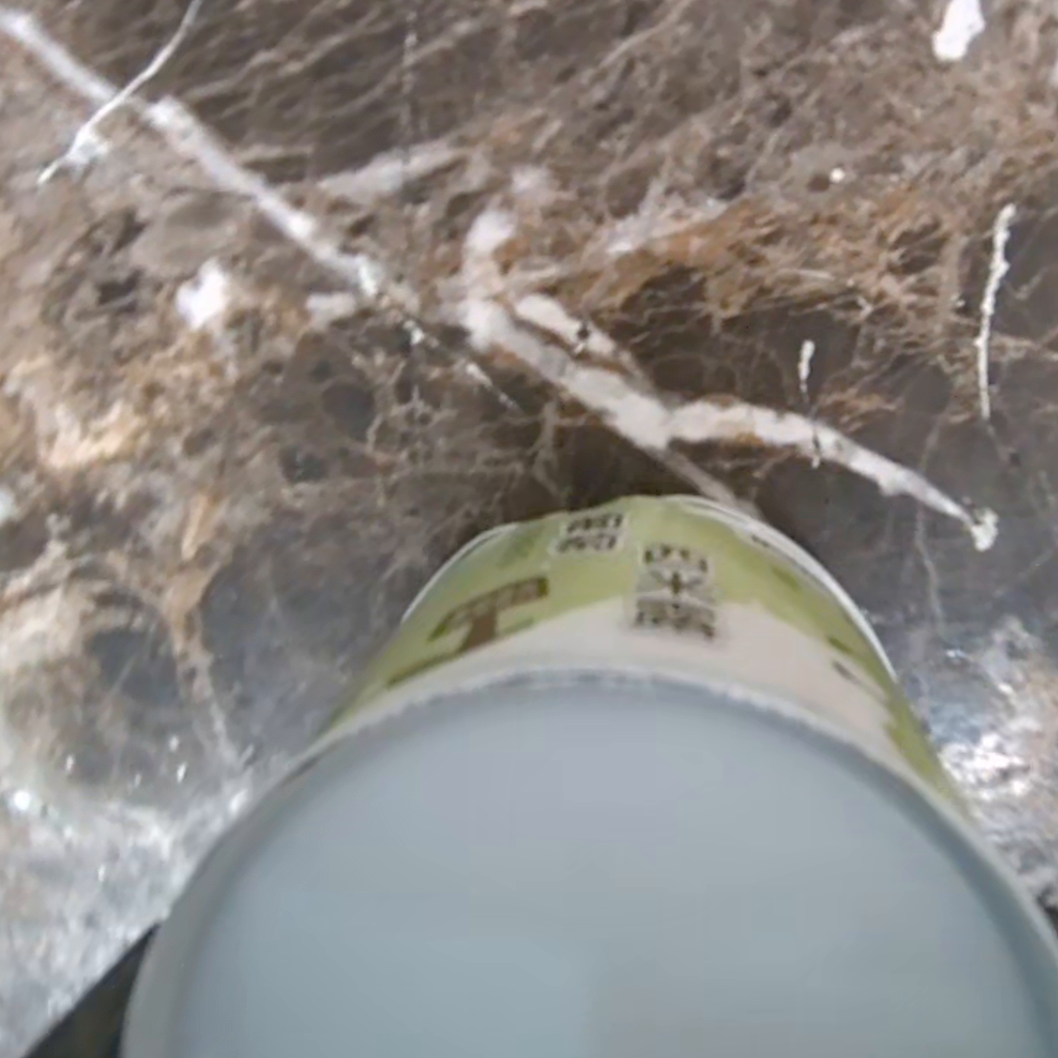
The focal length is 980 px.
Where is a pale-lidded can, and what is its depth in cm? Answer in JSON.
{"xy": [604, 994], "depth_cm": 6.6}
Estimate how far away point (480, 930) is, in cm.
6.7
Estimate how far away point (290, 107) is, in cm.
14.0
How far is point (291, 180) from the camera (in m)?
0.141
